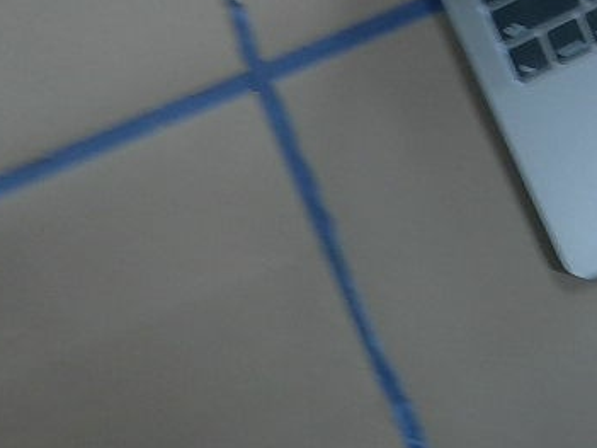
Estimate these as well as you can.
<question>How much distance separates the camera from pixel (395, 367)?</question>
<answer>Somewhere near 34.0 cm.</answer>
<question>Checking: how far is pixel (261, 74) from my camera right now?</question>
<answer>Around 33.8 cm.</answer>
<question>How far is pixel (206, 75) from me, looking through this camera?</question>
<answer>It's 34.0 cm away.</answer>
